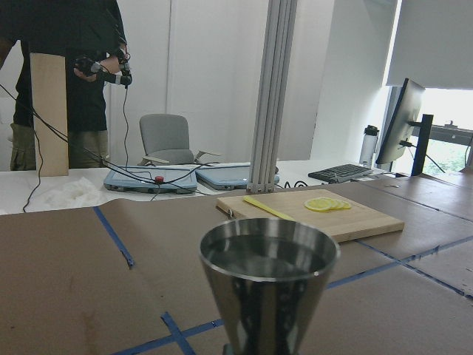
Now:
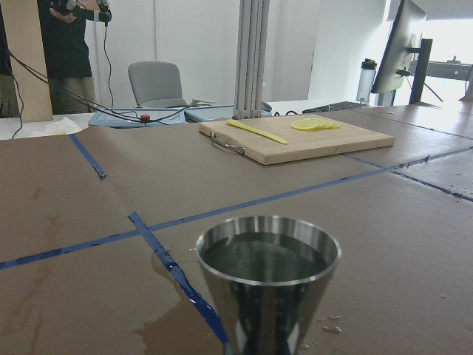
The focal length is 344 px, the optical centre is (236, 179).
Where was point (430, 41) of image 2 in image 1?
[431, 116]
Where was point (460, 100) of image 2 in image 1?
[461, 171]
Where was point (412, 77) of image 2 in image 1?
[413, 148]
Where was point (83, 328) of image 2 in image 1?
out of view
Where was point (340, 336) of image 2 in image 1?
out of view
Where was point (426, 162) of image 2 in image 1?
[436, 253]
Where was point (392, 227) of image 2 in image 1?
[413, 338]
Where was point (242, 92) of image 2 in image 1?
[257, 168]
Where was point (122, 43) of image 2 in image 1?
[135, 95]
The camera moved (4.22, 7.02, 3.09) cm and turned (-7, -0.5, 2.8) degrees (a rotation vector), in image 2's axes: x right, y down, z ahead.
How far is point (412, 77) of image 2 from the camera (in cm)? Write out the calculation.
Match in image 1: (413, 148)
Lens distortion: small
With the camera's turn undone = (413, 148) rotated by (7, 0.5, -2.8) degrees = (418, 96)
Parallax in y = 96 - 77 = 19 px
Pixels from centre = 96 - 179 = -83 px
Depth = (focal length · move down - pixels from centre · move ahead) / parallax = (344 · 7.02 - (-83) · 3.09) / 19 = (2414.88 - (-256.47)) / 19 = 2671.35 / 19 = 140.6 cm
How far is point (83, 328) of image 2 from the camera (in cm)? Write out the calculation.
Match in image 1: out of view, so can't triangulate
Estimated depth ≈ 22.7 cm
